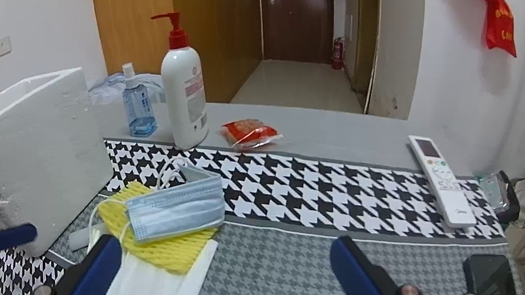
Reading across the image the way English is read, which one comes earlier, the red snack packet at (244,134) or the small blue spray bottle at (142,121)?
the small blue spray bottle

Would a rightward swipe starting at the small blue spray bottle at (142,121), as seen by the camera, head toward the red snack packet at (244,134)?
yes

